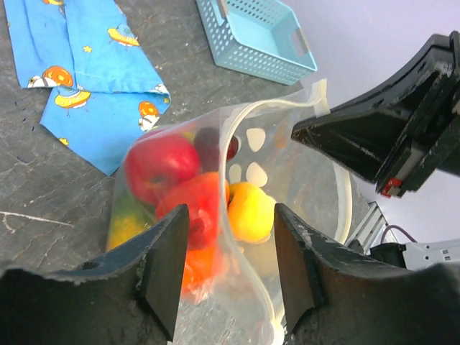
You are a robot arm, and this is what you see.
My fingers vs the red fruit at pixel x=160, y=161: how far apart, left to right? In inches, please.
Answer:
2.6 in left
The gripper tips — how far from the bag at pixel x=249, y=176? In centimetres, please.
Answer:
approx. 16.1 cm
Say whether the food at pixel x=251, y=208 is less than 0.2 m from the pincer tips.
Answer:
yes
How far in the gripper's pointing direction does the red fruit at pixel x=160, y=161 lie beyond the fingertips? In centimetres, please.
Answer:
approx. 9.9 cm
